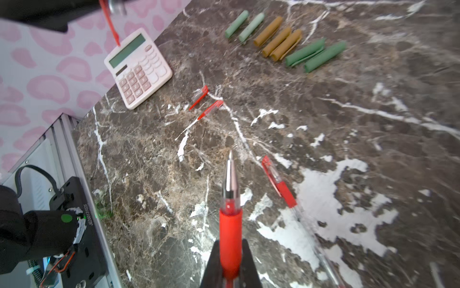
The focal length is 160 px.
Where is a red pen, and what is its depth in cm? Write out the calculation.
Pixel: (219, 102)
Opposite edges: (198, 120), (222, 100)
Apparent span = sqrt((222 - 198)**2 + (120 - 100)**2) = 31 px
Physical span ~ 5.1 cm
Distance from the camera = focal length * physical span / apparent span = 160 * 5.1 / 31 = 26.3 cm
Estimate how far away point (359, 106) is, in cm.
20.4
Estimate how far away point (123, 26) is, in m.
0.420
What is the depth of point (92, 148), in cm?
35.1
